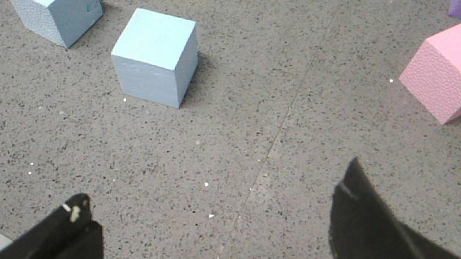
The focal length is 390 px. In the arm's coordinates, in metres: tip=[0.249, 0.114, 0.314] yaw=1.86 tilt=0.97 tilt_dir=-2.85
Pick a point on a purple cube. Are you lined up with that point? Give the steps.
Purple cube: at (455, 10)
Where the gripper would land, going straight down: below the image
Offset right in the image ≈ 0.269 m
Offset up in the image ≈ 0.295 m
Image right, in the arm's axes = (cos(yaw), sin(yaw)) = (cos(1.86), sin(1.86)) = (-0.285, 0.958)
Image up, in the arm's axes = (-sin(yaw), cos(yaw)) = (-0.958, -0.285)
Move = offset right × image right + offset up × image up = 0.269 × (-0.285, 0.958) + 0.295 × (-0.958, -0.285) = (-0.359, 0.174) m
Target = tip + move = (0.249, 0.114) + (-0.359, 0.174) = (-0.110, 0.288) m
Length of the move = √((-0.359)² + 0.174²) = 0.399 m
Lined up (within 0.02 m)? 0.399 ≥ 0.02, so no
